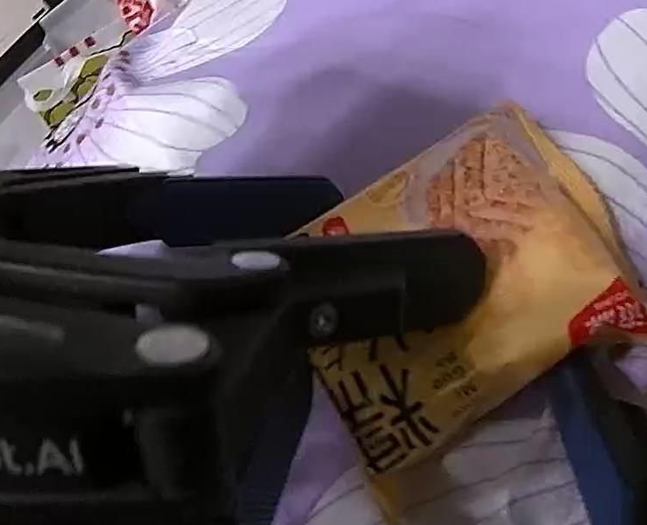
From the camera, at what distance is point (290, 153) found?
176mm

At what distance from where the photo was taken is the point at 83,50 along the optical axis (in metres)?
0.63

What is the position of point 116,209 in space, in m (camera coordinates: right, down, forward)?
(-0.055, -0.013, 0.133)

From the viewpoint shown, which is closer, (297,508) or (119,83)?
(297,508)

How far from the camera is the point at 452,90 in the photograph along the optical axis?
0.529 ft

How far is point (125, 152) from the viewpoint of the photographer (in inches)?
8.38

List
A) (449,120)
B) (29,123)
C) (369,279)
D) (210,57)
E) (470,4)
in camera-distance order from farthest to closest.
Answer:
(29,123) → (210,57) → (470,4) → (449,120) → (369,279)

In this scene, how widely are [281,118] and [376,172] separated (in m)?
0.05

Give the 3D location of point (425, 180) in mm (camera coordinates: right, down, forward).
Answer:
(23, -19, 121)

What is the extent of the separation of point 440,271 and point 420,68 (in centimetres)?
10.2

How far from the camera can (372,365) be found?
0.333ft

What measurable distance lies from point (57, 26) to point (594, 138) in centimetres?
85.9

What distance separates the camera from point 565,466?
0.336 ft

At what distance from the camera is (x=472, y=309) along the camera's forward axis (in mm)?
100

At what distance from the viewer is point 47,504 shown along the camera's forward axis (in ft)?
0.16

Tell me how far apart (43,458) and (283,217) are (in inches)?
4.25

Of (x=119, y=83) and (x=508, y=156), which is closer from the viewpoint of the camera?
(x=508, y=156)

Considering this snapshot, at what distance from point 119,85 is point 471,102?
0.555 ft

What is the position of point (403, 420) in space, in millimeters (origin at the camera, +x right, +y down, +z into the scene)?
(14, 30, 98)

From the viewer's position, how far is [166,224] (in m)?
0.14

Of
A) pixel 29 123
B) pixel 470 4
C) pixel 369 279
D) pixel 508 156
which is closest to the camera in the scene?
pixel 369 279

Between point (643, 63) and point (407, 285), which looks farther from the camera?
point (643, 63)

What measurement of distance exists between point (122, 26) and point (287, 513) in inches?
26.71
